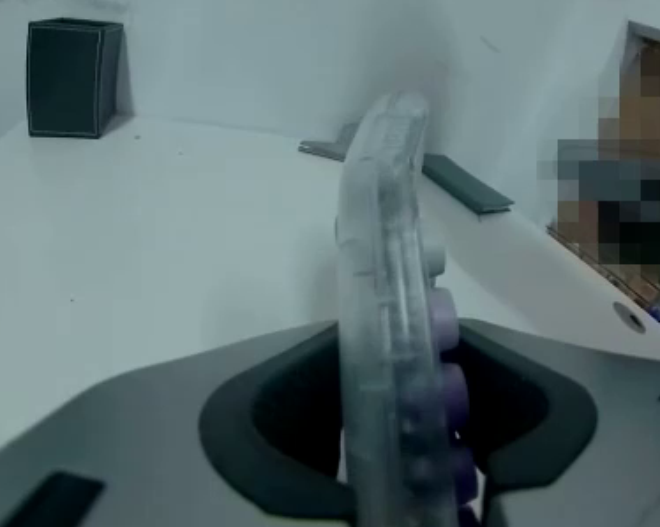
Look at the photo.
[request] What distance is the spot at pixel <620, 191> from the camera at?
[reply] roughly 9.2 centimetres
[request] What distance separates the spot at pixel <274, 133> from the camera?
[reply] roughly 40.2 centimetres
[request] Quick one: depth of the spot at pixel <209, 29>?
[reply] roughly 26.3 centimetres
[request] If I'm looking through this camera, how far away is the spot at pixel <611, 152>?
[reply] roughly 8.8 centimetres
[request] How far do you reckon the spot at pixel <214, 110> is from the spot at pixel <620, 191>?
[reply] roughly 46.3 centimetres
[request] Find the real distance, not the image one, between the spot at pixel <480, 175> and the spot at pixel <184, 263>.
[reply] roughly 80.9 centimetres
